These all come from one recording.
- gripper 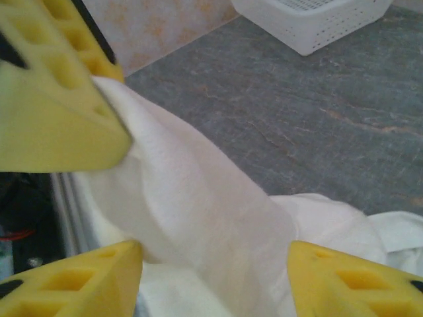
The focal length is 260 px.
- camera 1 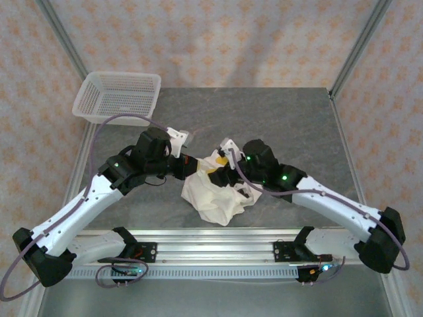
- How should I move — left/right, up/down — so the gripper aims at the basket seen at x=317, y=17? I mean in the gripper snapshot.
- 15.9 cm to the right, then 9.3 cm up.
